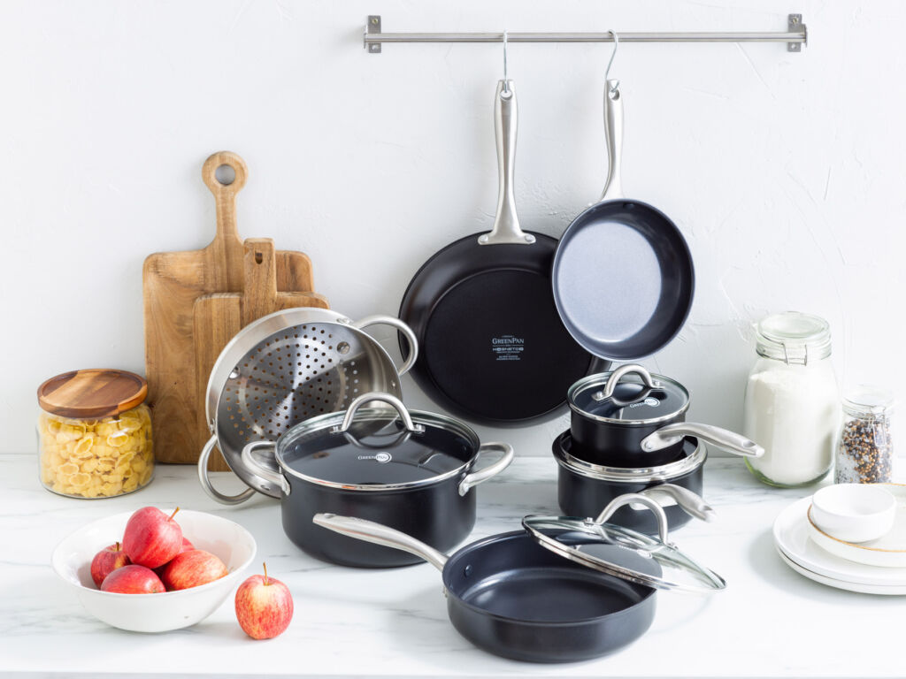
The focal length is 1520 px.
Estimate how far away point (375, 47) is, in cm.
194.2
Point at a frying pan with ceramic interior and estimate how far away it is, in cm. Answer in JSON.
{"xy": [623, 268], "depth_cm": 199.8}
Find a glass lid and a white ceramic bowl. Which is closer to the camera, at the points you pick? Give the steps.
Glass lid: pixel (376, 449), depth: about 184.4 cm
White ceramic bowl: pixel (162, 602), depth: about 163.3 cm
Compare the depths: 163.3 < 184.4
Closer: white ceramic bowl
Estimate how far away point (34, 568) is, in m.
1.807
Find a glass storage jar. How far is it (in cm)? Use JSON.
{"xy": [792, 400], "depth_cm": 195.1}
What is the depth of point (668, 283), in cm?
201.2
